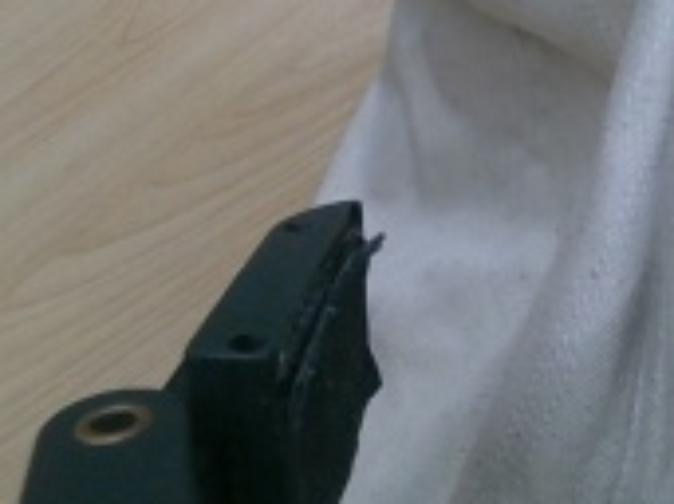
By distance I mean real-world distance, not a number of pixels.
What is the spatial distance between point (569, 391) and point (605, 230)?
0.022 metres

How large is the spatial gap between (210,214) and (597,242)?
153mm

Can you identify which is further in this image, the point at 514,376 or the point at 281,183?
the point at 281,183

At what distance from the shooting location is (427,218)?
0.201 meters

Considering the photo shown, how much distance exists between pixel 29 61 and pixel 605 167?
0.222 m

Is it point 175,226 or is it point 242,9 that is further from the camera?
point 242,9

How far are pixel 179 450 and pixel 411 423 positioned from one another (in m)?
0.103

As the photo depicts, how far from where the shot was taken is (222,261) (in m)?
0.238

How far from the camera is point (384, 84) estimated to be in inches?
8.81

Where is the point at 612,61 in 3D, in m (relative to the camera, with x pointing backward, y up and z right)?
(-0.141, 0.033, 0.048)

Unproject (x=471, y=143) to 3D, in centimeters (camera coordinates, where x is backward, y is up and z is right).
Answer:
(-19.2, 2.5, 3.1)

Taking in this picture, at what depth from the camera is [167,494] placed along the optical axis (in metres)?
0.064

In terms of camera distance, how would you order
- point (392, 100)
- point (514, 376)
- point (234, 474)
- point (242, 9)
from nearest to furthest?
point (234, 474)
point (514, 376)
point (392, 100)
point (242, 9)

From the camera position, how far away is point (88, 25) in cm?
28.7

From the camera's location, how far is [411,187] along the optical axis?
209mm

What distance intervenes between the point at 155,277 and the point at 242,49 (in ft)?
0.257

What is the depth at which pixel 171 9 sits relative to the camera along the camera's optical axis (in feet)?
0.929

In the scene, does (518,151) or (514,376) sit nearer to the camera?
(514,376)

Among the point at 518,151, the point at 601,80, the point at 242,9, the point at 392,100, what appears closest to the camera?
the point at 601,80

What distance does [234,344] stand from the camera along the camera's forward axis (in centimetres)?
7.7

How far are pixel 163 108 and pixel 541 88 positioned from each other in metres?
0.135

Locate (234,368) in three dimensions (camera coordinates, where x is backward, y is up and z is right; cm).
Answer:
(-7.4, -1.0, -0.8)

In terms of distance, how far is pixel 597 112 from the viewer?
156 mm
